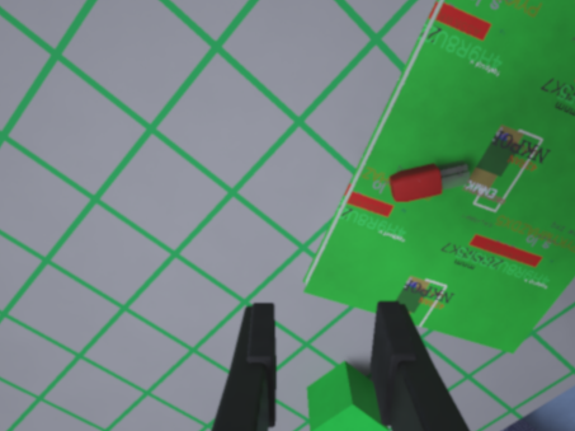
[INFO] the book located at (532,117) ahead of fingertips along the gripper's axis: 13.0 cm.
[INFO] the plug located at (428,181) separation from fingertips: 13.1 cm.
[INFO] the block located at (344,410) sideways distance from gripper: Right: 2.6 cm.
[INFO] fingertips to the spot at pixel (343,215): 13.2 cm.
